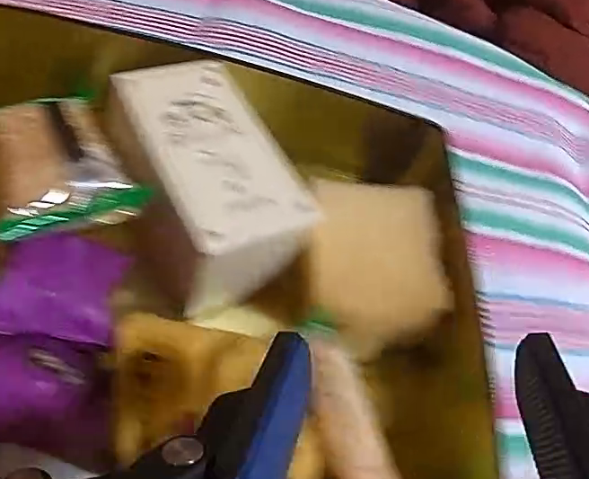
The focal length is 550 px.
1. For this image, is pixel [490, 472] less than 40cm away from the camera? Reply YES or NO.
YES.
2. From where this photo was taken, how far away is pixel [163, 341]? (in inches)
6.9in.
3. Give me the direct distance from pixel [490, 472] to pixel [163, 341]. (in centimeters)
11.4cm.
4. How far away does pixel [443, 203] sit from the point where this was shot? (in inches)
9.4in.
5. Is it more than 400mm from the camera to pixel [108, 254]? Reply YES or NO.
NO.
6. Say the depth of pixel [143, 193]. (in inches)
8.0in.
